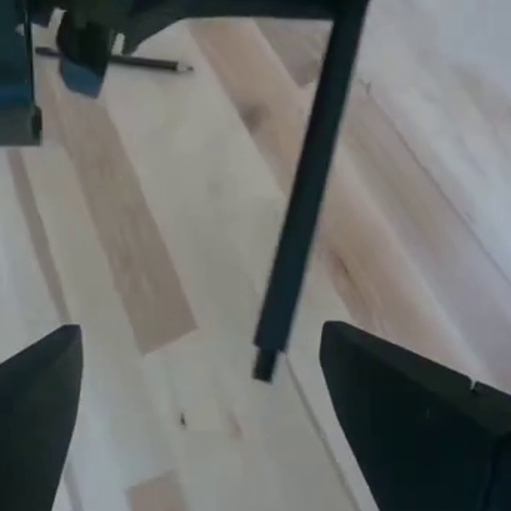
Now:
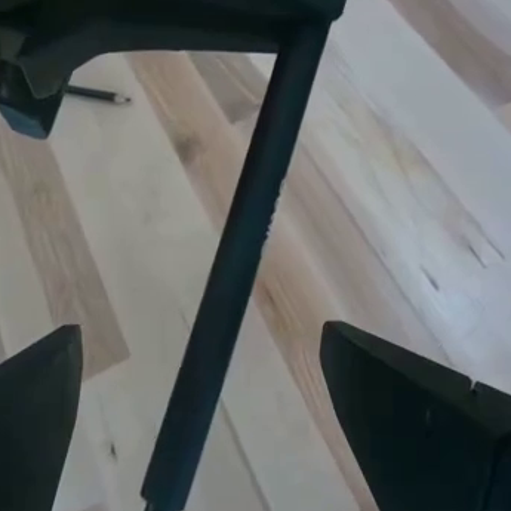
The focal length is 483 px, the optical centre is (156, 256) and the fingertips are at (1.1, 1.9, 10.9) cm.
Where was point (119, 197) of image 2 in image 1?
[183, 169]
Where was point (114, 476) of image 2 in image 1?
[184, 443]
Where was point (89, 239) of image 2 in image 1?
[154, 211]
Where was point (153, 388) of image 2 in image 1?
[225, 357]
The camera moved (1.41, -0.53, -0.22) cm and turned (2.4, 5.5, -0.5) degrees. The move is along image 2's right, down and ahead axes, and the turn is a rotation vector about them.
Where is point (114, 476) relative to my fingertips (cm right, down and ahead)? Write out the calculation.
Same point in image 1: (184, 443)
Lens distortion: small
With the camera's turn undone = (184, 443) rotated by (-2.4, -5.5, 0.5) degrees = (136, 467)
Parallax in x = 136 − 114 = 22 px
Pixels from centre = 136 − 156 = -20 px
Depth = (focal length × move right − pixels from centre × move ahead) / parallax = (483 × 1.41 − (-20) × (-0.22)) / 22 = (681.03 − 4.4) / 22 = 676.63 / 22 = 30.8 cm
Right of the camera = (x − centre x) × depth / focal length = (114 − 156) × 30.8 / 483 = -2.7 cm
Down from the camera = (y − centre y) × depth / focal length = (476 − 256) × 30.8 / 483 = 14.0 cm
From the fingertips = (right, down, depth) − fingertips = (-2.7, 14.0, 30.8) − (1.1, 1.9, 10.9) = (-3.8, 12.1, 19.9) cm
Between the fingers? no
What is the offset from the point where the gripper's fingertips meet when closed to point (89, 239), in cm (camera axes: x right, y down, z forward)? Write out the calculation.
Same point in image 1: (154, 211)
Lens distortion: small
With the camera's turn undone = (154, 211) rotated by (-2.4, -5.5, 0.5) degrees = (108, 231)
Parallax in x = 108 − 89 = 19 px
Pixels from centre = 108 − 156 = -48 px
Depth = (focal length × move right − pixels from centre × move ahead) / parallax = (483 × 1.41 − (-48) × (-0.22)) / 19 = (681.03 − 10.56) / 19 = 670.47 / 19 = 35.3 cm
Right of the camera = (x − centre x) × depth / focal length = (89 − 156) × 35.3 / 483 = -4.9 cm
Down from the camera = (y − centre y) × depth / focal length = (239 − 256) × 35.3 / 483 = -1.2 cm
From the fingertips = (right, down, depth) − fingertips = (-4.9, -1.2, 35.3) − (1.1, 1.9, 10.9) = (-6.0, -3.1, 24.4) cm
Between the fingers? no
